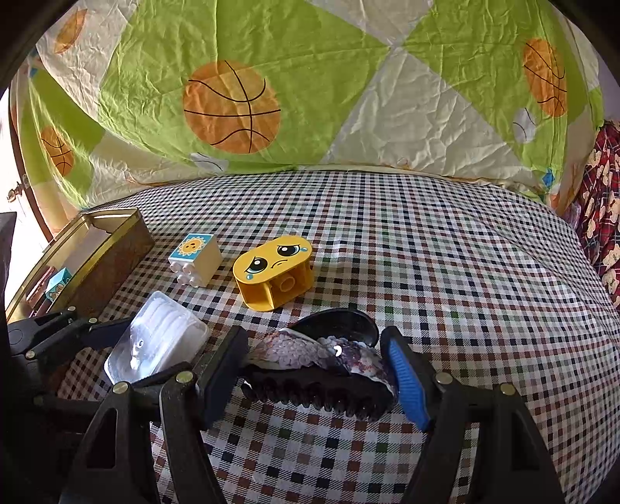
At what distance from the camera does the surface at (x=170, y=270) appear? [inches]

8.5 inches

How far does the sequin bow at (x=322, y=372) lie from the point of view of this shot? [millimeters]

92 millimeters

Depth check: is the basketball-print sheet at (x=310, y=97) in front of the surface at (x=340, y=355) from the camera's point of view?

no

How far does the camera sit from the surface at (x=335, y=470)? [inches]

3.6 inches

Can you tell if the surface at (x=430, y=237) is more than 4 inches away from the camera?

yes

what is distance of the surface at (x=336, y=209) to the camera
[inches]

10.9 inches

